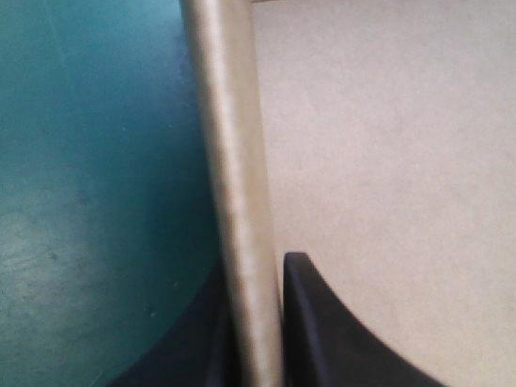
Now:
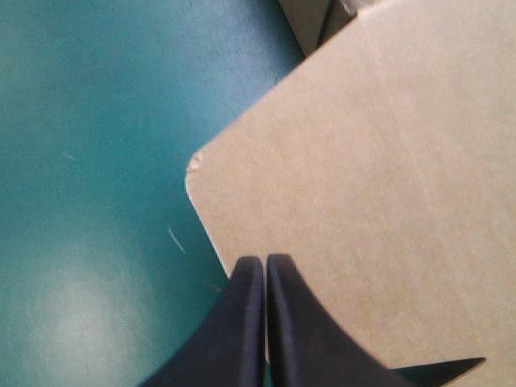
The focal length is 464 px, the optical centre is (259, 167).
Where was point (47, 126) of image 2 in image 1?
out of view
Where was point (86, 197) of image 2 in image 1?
out of view
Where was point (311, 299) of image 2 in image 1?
on the gripper
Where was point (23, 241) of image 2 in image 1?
out of view
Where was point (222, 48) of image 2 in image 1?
out of view
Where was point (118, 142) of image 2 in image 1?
out of view
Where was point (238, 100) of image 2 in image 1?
out of view
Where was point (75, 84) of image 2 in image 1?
out of view
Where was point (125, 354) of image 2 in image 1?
out of view
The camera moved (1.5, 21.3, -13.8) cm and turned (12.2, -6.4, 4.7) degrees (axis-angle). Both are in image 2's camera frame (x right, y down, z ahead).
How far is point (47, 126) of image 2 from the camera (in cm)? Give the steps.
Match in image 1: out of view, so can't triangulate
Estimated depth ~ 28.4 cm
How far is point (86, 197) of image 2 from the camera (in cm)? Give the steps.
Match in image 1: out of view, so can't triangulate
Estimated depth ~ 27.9 cm
